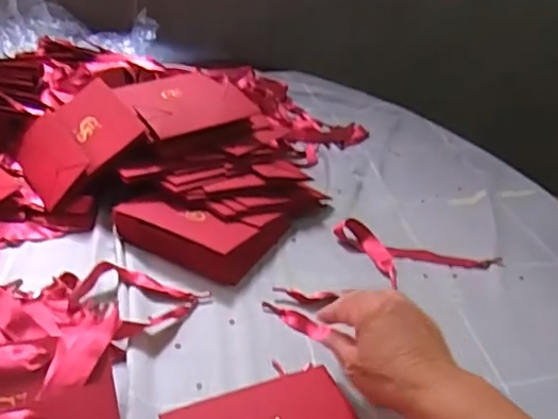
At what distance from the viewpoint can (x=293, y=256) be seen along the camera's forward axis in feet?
2.187

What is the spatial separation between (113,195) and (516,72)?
1.087m

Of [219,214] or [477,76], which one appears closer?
[219,214]

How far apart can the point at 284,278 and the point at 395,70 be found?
3.367 ft

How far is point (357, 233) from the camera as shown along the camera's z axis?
70.7 cm

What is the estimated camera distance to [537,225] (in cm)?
80.2

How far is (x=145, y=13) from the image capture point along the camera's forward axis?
1.270 m

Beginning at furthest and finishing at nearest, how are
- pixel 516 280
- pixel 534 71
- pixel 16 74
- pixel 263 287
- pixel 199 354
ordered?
pixel 534 71 → pixel 16 74 → pixel 516 280 → pixel 263 287 → pixel 199 354

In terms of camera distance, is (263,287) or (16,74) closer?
(263,287)

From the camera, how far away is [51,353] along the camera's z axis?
41.4 cm

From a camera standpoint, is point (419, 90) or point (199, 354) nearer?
point (199, 354)

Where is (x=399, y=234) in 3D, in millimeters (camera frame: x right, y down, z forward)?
(146, 30, 739)

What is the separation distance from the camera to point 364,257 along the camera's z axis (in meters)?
0.673

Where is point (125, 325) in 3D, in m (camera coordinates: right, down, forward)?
(-0.133, 0.101, 0.522)

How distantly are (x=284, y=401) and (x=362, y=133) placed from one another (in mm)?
614

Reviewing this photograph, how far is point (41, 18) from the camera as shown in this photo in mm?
1182

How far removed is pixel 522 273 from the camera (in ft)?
2.294

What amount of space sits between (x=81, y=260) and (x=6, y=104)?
0.264 metres

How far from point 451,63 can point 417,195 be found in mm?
760

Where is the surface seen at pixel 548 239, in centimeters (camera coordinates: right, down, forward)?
(34.5, 3.9, 77.8)

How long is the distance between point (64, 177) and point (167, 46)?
2.089 feet

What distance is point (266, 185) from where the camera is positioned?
0.699 metres

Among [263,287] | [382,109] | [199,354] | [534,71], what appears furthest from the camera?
[534,71]
